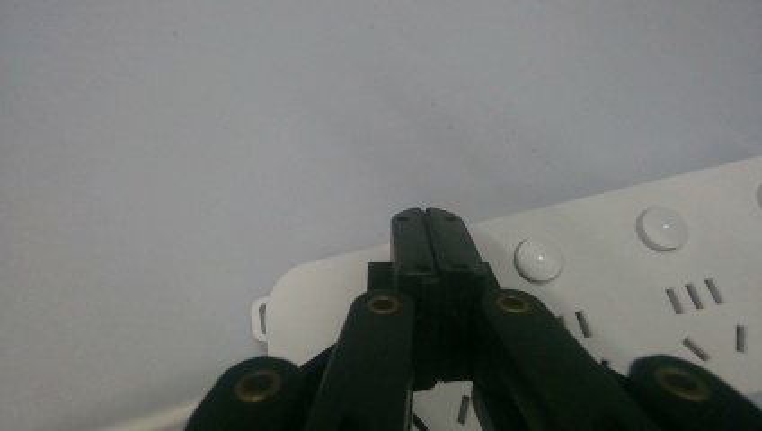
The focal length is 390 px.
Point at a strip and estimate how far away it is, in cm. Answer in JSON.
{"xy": [613, 290], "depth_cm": 12.0}
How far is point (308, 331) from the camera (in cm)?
11.8
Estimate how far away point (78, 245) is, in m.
0.165
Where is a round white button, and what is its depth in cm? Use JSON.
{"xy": [541, 261], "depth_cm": 12.3}
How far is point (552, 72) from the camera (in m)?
0.185
